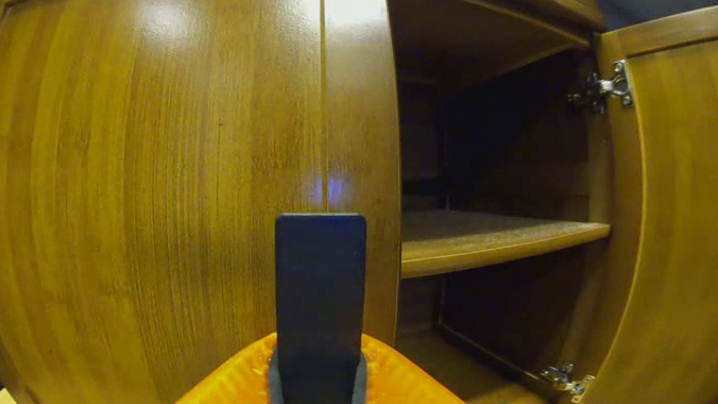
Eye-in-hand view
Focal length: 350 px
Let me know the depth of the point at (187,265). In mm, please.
approximately 144 millimeters
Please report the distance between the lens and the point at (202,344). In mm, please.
approximately 147 millimeters
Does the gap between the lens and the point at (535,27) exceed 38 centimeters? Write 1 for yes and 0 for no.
0
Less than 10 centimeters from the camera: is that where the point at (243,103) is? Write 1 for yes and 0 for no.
0
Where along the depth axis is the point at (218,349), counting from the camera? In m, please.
approximately 0.149 meters
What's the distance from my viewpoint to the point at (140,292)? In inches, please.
approximately 5.4 inches
